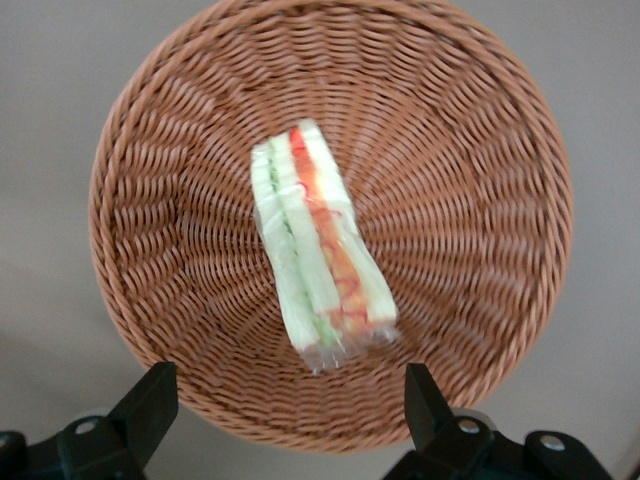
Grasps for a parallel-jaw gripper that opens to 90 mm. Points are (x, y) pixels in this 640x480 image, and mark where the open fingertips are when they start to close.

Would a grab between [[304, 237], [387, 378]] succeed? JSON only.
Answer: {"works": false, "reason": "slips"}

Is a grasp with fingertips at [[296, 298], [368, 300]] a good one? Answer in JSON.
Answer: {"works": false, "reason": "too_narrow"}

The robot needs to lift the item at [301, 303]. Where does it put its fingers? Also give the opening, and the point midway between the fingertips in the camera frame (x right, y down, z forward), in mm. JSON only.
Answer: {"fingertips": [[242, 295], [423, 303]], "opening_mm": 88, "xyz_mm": [5, 26, 189]}

